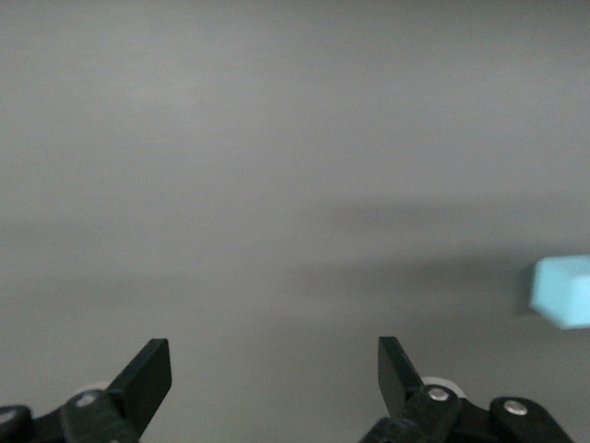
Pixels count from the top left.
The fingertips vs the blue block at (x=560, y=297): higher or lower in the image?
lower
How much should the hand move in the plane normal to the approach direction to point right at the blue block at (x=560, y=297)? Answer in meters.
0.317 m right, 0.044 m down
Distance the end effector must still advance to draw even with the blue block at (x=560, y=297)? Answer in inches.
9.8 in
